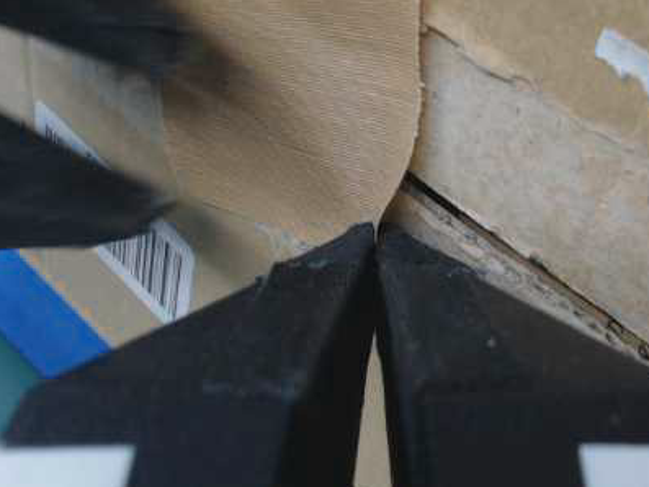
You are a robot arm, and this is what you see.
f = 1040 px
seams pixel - (566, 304)
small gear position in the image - No small gear in view.
